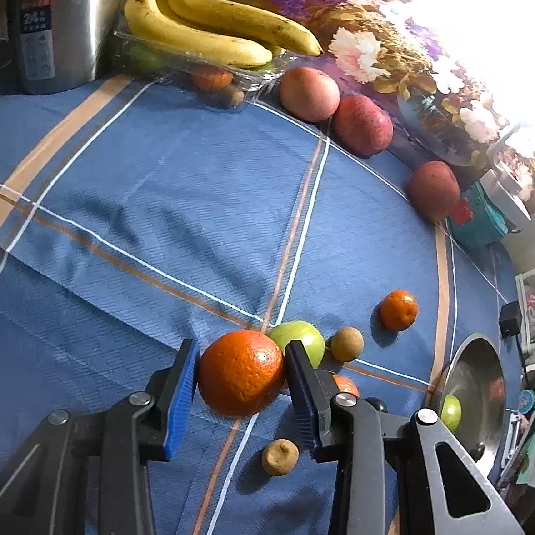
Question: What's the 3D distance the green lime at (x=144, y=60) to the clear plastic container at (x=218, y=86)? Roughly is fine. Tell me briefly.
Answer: Around 9 cm.

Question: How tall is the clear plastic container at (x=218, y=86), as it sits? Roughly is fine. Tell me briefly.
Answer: I'd say 5 cm.

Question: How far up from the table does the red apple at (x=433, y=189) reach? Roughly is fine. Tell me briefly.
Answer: It's 6 cm tall.

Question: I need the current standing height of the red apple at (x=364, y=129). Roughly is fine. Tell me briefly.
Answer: It's 5 cm tall.

